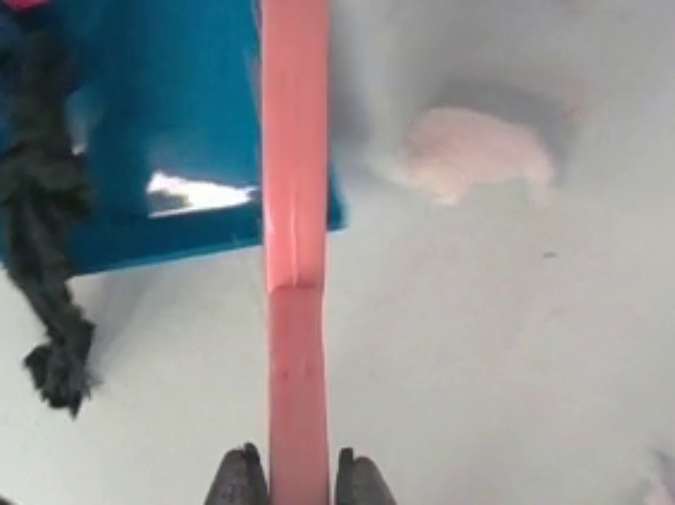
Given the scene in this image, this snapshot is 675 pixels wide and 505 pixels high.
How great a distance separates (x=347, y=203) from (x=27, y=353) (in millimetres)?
124

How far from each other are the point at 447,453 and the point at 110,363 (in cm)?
12.3

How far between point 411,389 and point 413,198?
66 mm

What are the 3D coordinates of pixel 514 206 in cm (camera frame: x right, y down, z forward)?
(5.4, -1.4, 31.8)

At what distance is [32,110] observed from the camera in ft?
0.96

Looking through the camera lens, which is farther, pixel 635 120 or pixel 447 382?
pixel 447 382

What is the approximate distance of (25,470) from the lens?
388 millimetres

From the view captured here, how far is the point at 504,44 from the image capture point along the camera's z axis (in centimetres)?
30.4

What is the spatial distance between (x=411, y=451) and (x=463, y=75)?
12.9 centimetres

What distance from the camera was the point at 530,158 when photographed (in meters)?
0.31

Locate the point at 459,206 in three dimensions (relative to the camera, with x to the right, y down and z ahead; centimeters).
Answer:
(3.7, -1.4, 32.2)

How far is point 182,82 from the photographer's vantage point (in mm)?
323

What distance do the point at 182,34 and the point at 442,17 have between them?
0.08m

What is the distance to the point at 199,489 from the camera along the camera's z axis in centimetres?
37.5

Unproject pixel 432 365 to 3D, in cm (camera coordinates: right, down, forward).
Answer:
(3.1, 3.8, 34.1)

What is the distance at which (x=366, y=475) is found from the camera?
13.2 cm

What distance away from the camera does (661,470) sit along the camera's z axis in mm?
338

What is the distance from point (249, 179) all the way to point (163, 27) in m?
0.05

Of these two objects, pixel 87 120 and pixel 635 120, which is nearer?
pixel 635 120

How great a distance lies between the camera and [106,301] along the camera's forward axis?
356 millimetres
